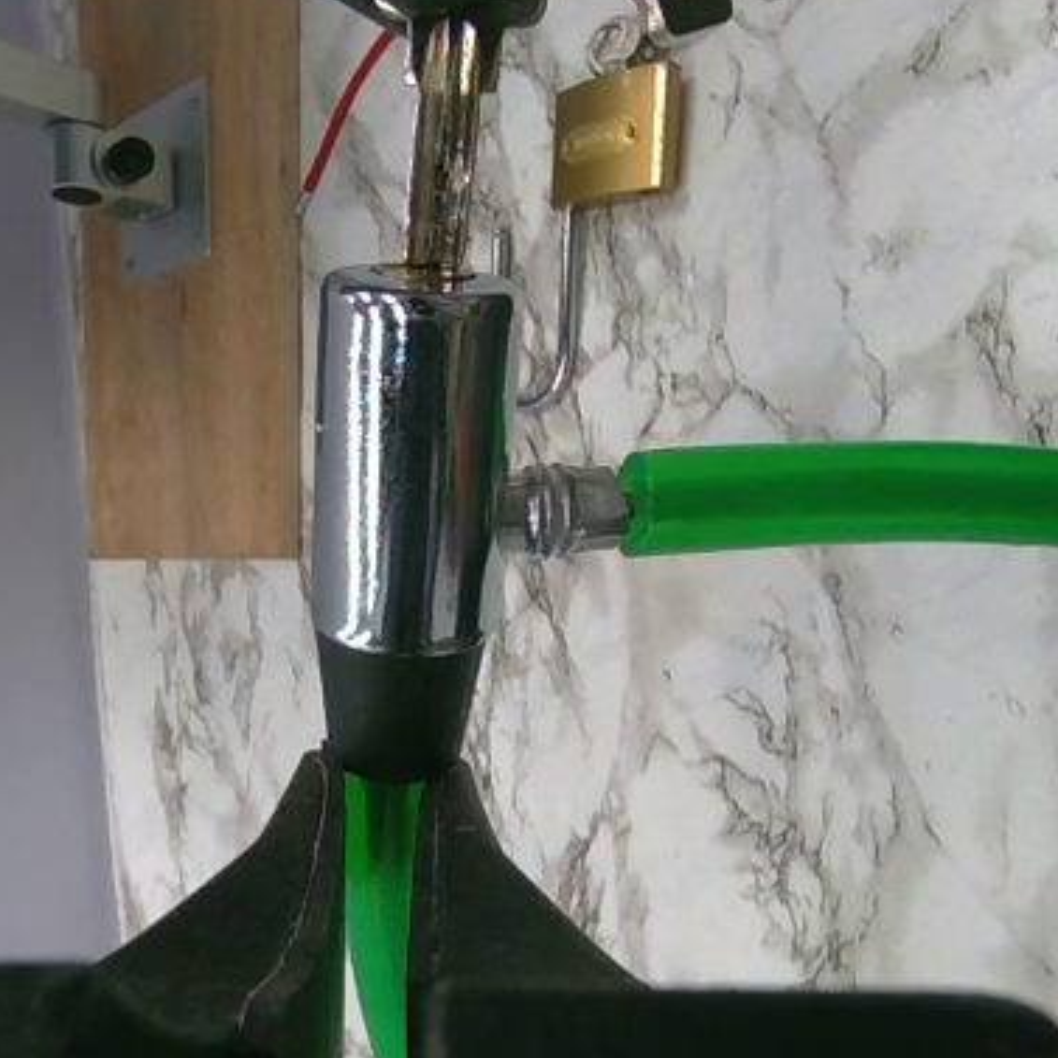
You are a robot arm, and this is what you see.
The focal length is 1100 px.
Question: Do you know how wide the chrome cylinder @ 419,346 is? Report lengths in m.
Answer: 0.020 meters

Question: How far is it from the chrome cylinder @ 419,346 over to the brass padlock @ 618,122? Report lengths in m.
Answer: 0.359 meters

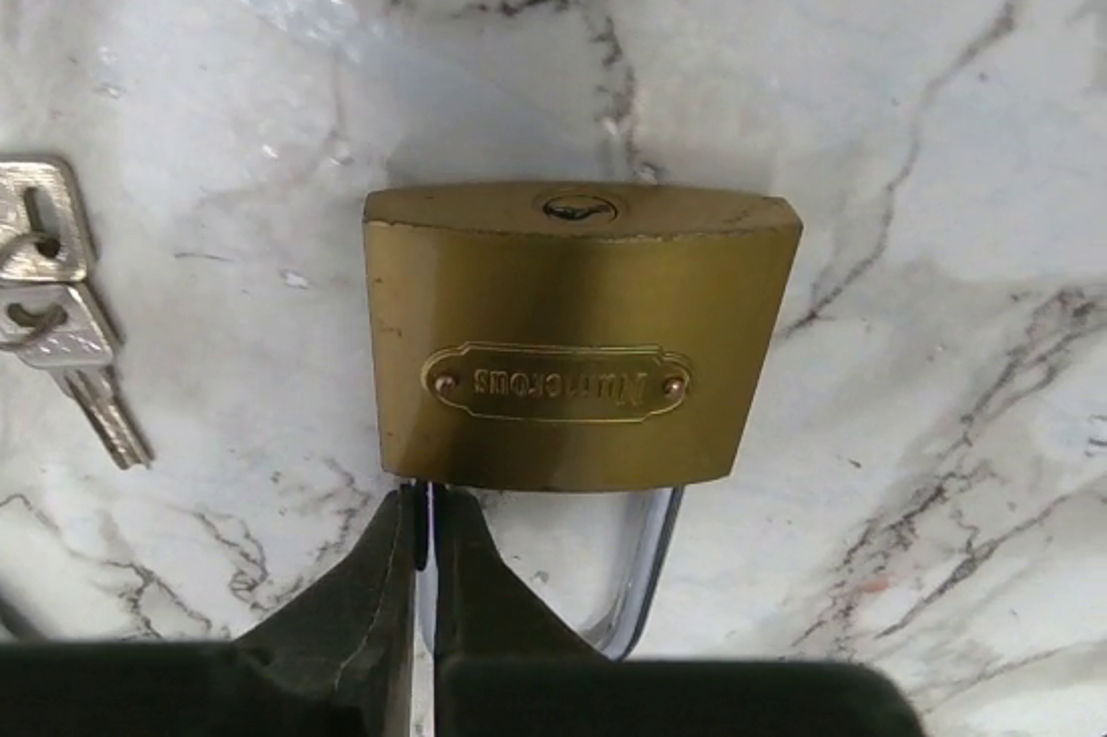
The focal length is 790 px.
Question: Do you know how wide the brass padlock @ 573,334 is? Report lengths in m.
Answer: 0.053 meters

